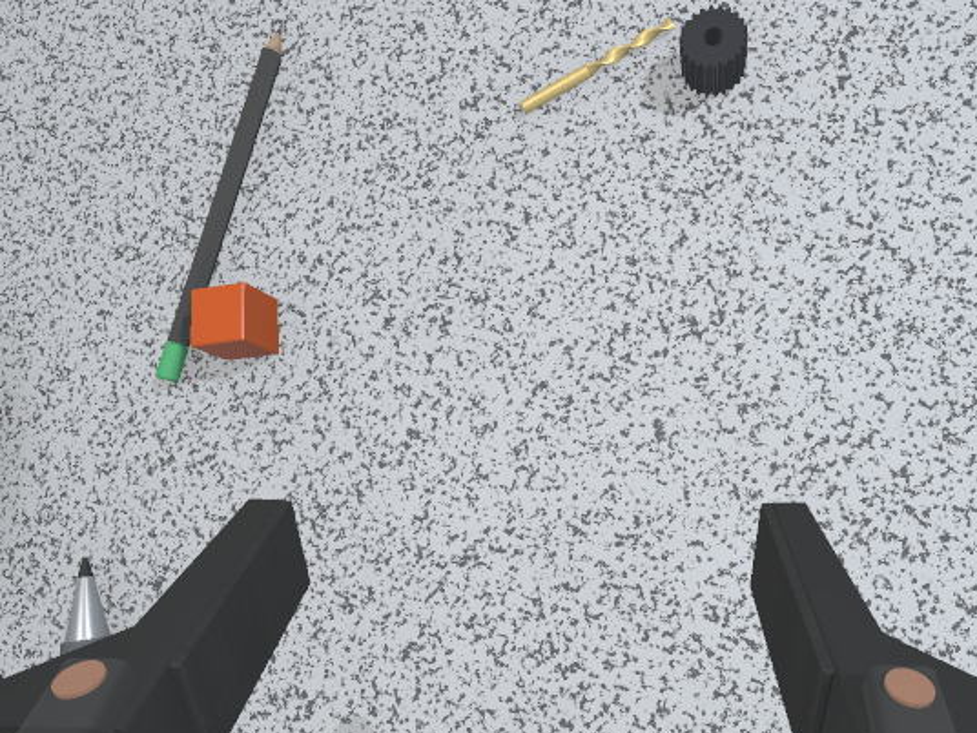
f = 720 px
The lateral and vertical move bringing the gripper in line with the pencil seen at (221,206) is 14 cm left and 1 cm up.
The gear seen at (713,51) is located 20 cm from the end effector's fingertips.
Counting only the direction the gripper points, the pencil seen at (221,206) is ahead of the jaw tips by 20 cm.
Projected onto the approach axis, the distance from the fingertips to the block seen at (234,321) comes to 16 cm.
From the look of it, the drill bit seen at (591,68) is 26 cm from the camera.
The approach depth from the fingertips to the spot at pixel (356,347) is about 16 cm.
In this image, the block seen at (234,321) sits on the gripper's left.
